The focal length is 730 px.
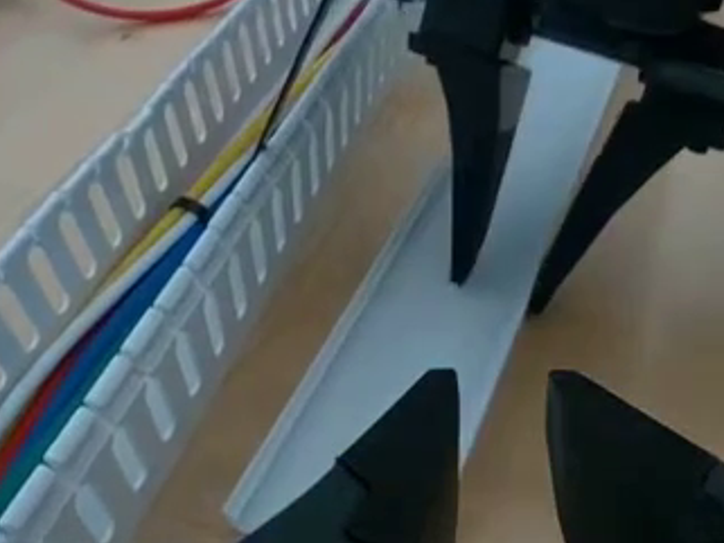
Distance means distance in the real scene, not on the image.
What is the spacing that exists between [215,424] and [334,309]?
0.053 meters

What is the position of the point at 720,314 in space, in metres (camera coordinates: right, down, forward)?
(0.120, 0.014, 0.232)

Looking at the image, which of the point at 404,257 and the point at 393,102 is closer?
the point at 404,257

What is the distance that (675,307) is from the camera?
235 mm

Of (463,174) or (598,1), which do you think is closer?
(598,1)

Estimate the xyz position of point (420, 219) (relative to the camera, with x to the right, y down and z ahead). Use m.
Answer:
(0.022, -0.019, 0.267)

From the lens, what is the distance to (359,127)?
0.966 ft

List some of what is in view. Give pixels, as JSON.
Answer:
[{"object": "cables", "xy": [147, 296]}, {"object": "thin black band", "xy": [186, 206]}]

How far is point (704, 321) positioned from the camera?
230mm

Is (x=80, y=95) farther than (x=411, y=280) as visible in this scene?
Yes

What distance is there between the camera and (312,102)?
9.59 inches

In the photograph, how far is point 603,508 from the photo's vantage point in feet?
0.257

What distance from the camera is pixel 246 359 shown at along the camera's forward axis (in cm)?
22.8

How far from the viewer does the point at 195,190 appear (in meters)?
0.261

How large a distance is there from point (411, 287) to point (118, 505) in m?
0.111

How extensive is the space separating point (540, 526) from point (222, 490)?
0.085m

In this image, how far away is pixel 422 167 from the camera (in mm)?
287

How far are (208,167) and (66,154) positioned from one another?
6.6 cm
